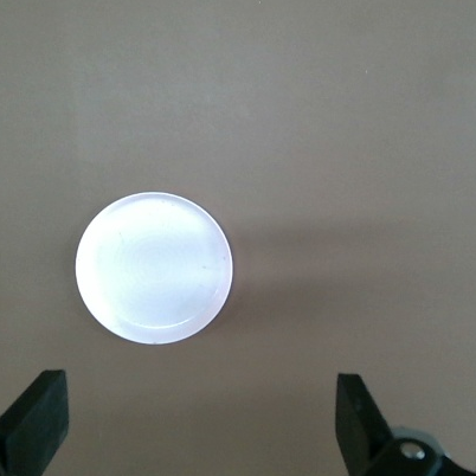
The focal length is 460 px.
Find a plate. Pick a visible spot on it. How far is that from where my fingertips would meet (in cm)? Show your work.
Where the fingertips would meet: at (207, 384), depth ~ 16.4 cm
Plate: at (154, 256), depth ~ 55.7 cm
Forward = object depth - fingertip depth = 55.7 - 16.4 = 39.3 cm
Right of the fingertips ~ -9.0 cm
Down from the fingertips ~ -1.3 cm
Distance = sqrt(forward**2 + right**2 + down**2) = sqrt(39.3**2 + (-9.0)**2 + (-1.3)**2) = 40.3 cm
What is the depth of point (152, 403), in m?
0.58
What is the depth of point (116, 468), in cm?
59.1
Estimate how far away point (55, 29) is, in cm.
51.9
